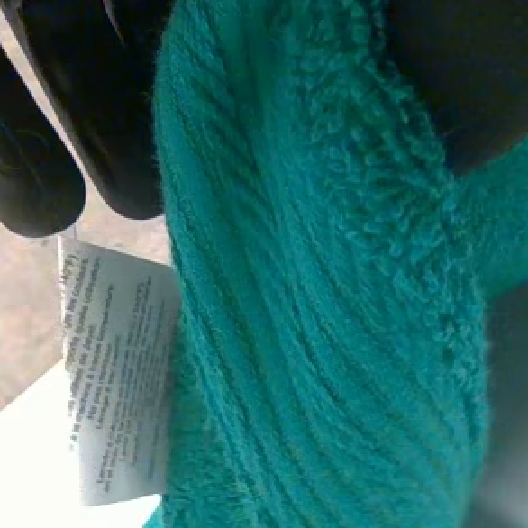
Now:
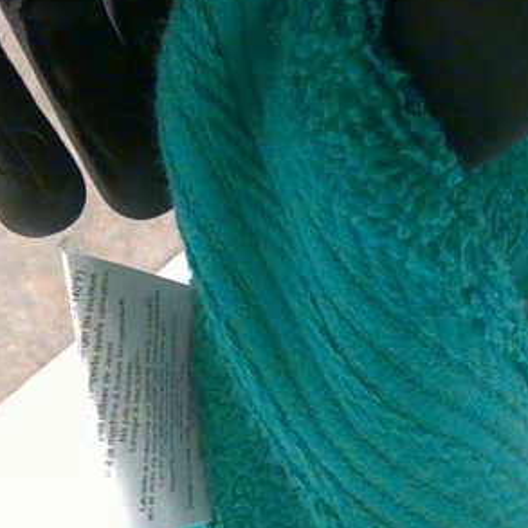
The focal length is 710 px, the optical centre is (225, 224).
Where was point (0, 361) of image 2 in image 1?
out of view
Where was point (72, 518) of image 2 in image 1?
out of view
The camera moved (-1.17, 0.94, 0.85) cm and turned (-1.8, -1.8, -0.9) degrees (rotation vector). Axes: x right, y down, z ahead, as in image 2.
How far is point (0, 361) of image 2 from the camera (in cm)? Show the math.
In image 1: out of view, so can't triangulate
Depth: about 68.1 cm
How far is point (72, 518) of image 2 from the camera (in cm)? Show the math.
In image 1: out of view, so can't triangulate
Depth: about 42.9 cm
